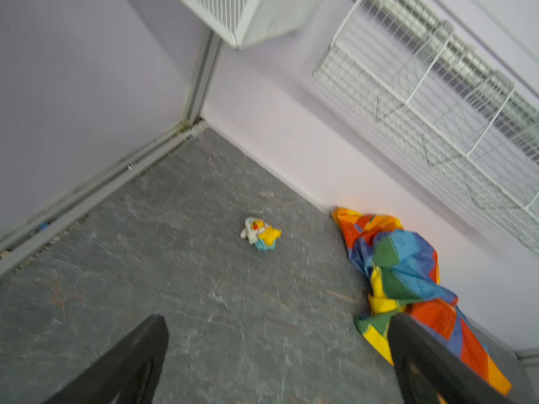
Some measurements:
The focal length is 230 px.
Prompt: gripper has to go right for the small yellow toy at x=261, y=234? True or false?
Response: false

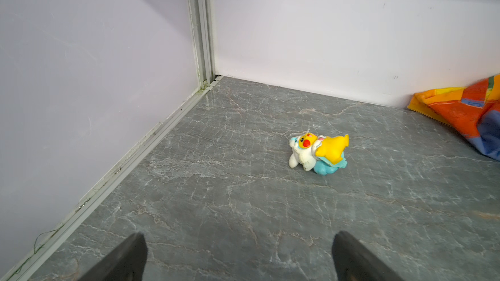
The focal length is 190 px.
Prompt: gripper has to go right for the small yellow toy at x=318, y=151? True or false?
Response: true

